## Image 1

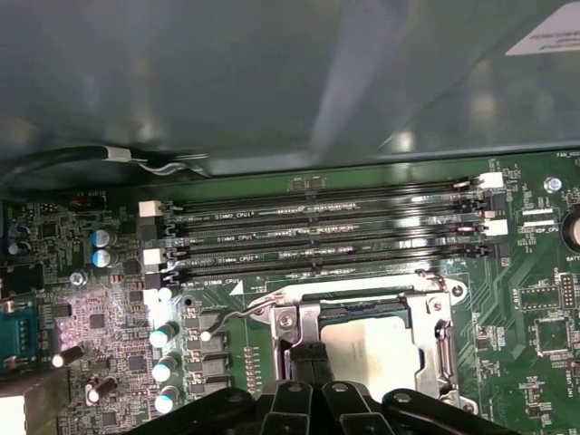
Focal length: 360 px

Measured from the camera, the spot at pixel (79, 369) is 16 centimetres away.
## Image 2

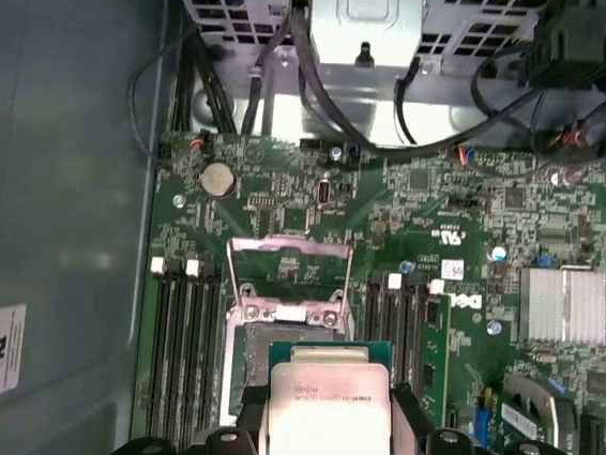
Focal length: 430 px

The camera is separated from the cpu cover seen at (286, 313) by 25 centimetres.
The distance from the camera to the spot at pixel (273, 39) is 26 centimetres.
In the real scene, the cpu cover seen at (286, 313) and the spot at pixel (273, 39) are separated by 17 centimetres, point to point.
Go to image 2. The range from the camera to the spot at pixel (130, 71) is 23 centimetres.
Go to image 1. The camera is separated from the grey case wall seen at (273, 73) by 8 centimetres.
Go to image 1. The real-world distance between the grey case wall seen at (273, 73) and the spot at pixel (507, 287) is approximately 16 centimetres.
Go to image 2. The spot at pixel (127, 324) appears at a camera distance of 25 centimetres.
